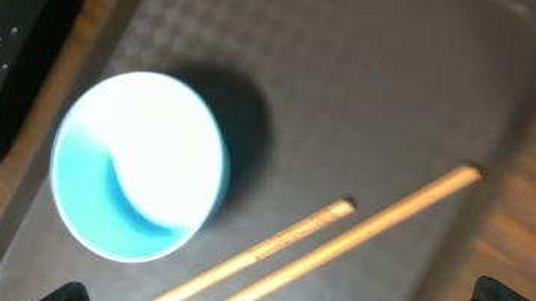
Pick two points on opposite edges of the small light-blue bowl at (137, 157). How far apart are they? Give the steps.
Physical size: about 11.8 cm
Edge pixels: (97, 85), (178, 248)
Size in the image = sqrt((178 - 97)^2 + (248 - 85)^2) = 182 px
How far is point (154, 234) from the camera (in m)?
0.34
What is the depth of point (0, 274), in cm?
37.7
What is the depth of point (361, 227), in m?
0.31
